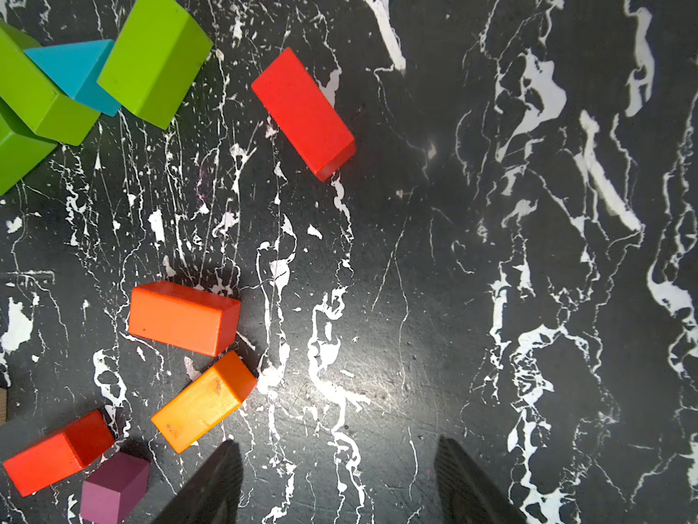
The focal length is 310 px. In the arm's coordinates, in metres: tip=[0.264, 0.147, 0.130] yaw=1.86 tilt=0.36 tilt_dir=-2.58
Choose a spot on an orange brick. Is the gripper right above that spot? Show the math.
Orange brick: at (210, 399)
Going straight down, the gripper lands at: (362, 336)
Gap right in the picture ≈ -0.095 m
Gap up in the picture ≈ -0.033 m
Picture right, in the arm's axes = (cos(yaw), sin(yaw)) = (cos(1.86), sin(1.86)) = (-0.285, 0.958)
Picture up, in the arm's axes = (-sin(yaw), cos(yaw)) = (-0.958, -0.285)
Move = gap right · picture right + gap up · picture up = -0.095 · (-0.285, 0.958) + (-0.033) · (-0.958, -0.285) = (0.059, -0.082) m
New position = tip + move = (0.264, 0.147) + (0.059, -0.082) = (0.323, 0.065) m
Length of the move = √(0.059² + (-0.082)²) = 0.101 m
Lined up (within 0.02 m)? 0.101 ≥ 0.02, so no
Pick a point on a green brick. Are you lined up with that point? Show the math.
Green brick: at (161, 48)
Going straight down, the gripper lands at: (362, 336)
Gap right in the picture ≈ -0.112 m
Gap up in the picture ≈ 0.160 m
Picture right, in the arm's axes = (cos(yaw), sin(yaw)) = (cos(1.86), sin(1.86)) = (-0.285, 0.958)
Picture up, in the arm's axes = (-sin(yaw), cos(yaw)) = (-0.958, -0.285)
Move = gap right · picture right + gap up · picture up = -0.112 · (-0.285, 0.958) + 0.160 · (-0.958, -0.285) = (-0.121, -0.153) m
New position = tip + move = (0.264, 0.147) + (-0.121, -0.153) = (0.143, -0.006) m
Length of the move = √((-0.121)² + (-0.153)²) = 0.195 m
Lined up (within 0.02 m)? 0.195 ≥ 0.02, so no
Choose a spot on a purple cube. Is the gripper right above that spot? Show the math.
Purple cube: at (115, 486)
Going straight down, the gripper lands at: (362, 336)
Gap right in the picture ≈ -0.174 m
Gap up in the picture ≈ -0.102 m
Picture right, in the arm's axes = (cos(yaw), sin(yaw)) = (cos(1.86), sin(1.86)) = (-0.285, 0.958)
Picture up, in the arm's axes = (-sin(yaw), cos(yaw)) = (-0.958, -0.285)
Move = gap right · picture right + gap up · picture up = -0.174 · (-0.285, 0.958) + (-0.102) · (-0.958, -0.285) = (0.147, -0.138) m
New position = tip + move = (0.264, 0.147) + (0.147, -0.138) = (0.411, 0.009) m
Length of the move = √(0.147² + (-0.138)²) = 0.202 m
Lined up (within 0.02 m)? 0.202 ≥ 0.02, so no
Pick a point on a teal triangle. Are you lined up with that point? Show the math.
Teal triangle: at (72, 64)
Going straight down, the gripper lands at: (362, 336)
Gap right in the picture ≈ -0.168 m
Gap up in the picture ≈ 0.155 m
Picture right, in the arm's axes = (cos(yaw), sin(yaw)) = (cos(1.86), sin(1.86)) = (-0.285, 0.958)
Picture up, in the arm's axes = (-sin(yaw), cos(yaw)) = (-0.958, -0.285)
Move = gap right · picture right + gap up · picture up = -0.168 · (-0.285, 0.958) + 0.155 · (-0.958, -0.285) = (-0.101, -0.205) m
New position = tip + move = (0.264, 0.147) + (-0.101, -0.205) = (0.163, -0.058) m
Length of the move = √((-0.101)² + (-0.205)²) = 0.229 m
Lined up (within 0.02 m)? 0.229 ≥ 0.02, so no
